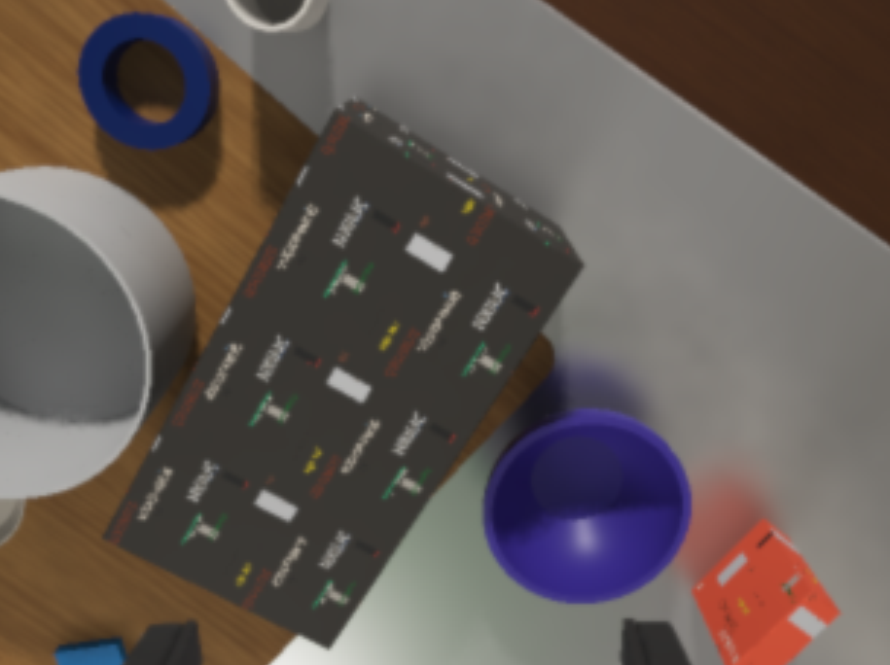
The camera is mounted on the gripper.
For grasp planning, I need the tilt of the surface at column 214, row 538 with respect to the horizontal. 0 deg.
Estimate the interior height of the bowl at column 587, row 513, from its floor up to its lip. 4 cm.
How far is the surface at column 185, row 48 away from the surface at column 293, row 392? 14 cm.
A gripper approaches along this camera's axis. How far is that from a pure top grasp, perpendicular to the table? 16 deg.
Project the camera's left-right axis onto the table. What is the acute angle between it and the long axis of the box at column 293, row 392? 59 deg.
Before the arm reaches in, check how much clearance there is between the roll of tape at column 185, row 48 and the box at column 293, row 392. 5 cm.
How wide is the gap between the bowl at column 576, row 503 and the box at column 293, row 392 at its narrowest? 3 cm.
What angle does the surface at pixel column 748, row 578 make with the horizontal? 90 deg.
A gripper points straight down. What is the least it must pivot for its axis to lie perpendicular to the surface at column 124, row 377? 0 deg.
